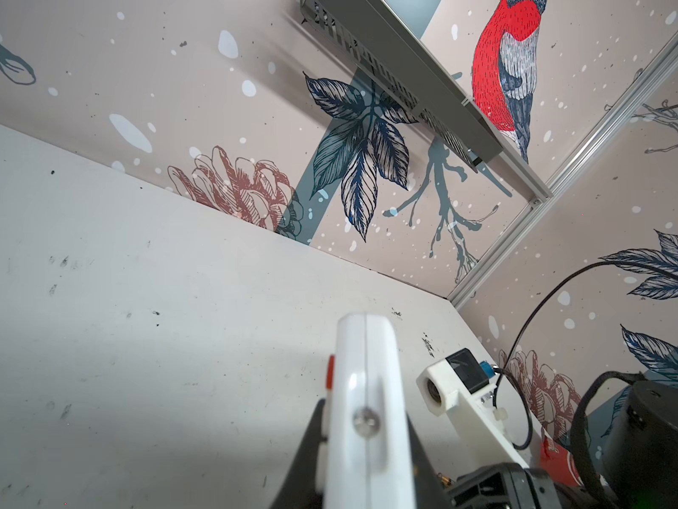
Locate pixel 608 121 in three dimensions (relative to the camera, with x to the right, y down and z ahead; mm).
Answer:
(720, -330, 706)

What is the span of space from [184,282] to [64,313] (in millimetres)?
114

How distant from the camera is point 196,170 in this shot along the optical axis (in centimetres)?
53.6

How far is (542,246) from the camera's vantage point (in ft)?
2.570

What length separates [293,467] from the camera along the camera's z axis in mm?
66

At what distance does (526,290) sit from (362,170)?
57.5 centimetres

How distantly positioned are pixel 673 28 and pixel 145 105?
1157 mm

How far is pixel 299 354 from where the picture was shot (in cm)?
38.8

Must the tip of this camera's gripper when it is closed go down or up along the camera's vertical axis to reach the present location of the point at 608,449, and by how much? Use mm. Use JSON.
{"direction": "down", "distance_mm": 71}

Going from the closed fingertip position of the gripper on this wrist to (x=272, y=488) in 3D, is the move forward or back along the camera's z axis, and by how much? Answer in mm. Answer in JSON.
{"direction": "forward", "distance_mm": 162}

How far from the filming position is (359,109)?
56.3 cm

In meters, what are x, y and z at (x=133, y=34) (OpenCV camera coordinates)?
(-0.288, -0.291, 0.418)

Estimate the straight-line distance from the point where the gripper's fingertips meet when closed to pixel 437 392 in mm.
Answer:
162

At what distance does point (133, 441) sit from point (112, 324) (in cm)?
10.8

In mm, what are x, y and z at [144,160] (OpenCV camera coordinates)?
(-325, -150, 504)

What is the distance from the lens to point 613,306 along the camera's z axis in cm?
61.8

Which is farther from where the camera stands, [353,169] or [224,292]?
[353,169]

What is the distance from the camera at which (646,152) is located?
64.0 centimetres

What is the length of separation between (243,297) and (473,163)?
45.0cm

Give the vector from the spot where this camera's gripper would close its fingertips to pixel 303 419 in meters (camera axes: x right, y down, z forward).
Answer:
(-0.044, 0.120, 0.226)

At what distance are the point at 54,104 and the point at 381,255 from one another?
662mm

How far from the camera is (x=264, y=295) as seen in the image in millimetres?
440

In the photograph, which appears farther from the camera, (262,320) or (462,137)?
(462,137)

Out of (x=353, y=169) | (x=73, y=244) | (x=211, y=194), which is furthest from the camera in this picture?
(x=353, y=169)

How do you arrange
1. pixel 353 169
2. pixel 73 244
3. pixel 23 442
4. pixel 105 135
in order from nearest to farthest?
pixel 23 442, pixel 73 244, pixel 105 135, pixel 353 169

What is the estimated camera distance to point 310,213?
652 mm

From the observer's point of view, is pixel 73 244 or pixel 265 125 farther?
pixel 265 125
